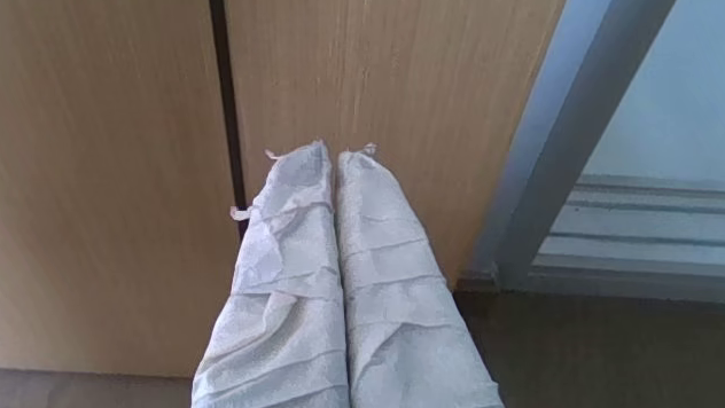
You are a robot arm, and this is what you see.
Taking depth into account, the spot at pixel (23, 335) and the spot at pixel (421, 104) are 45.6 cm apart.
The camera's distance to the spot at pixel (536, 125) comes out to 58.8 cm.
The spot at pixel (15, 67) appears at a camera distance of 36.4 cm.
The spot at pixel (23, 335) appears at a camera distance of 64.8 cm.
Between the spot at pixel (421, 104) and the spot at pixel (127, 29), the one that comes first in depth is the spot at pixel (127, 29).
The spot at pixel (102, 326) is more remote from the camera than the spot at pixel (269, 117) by 22.9 cm.
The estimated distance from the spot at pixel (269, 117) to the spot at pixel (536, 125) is 25.8 cm.
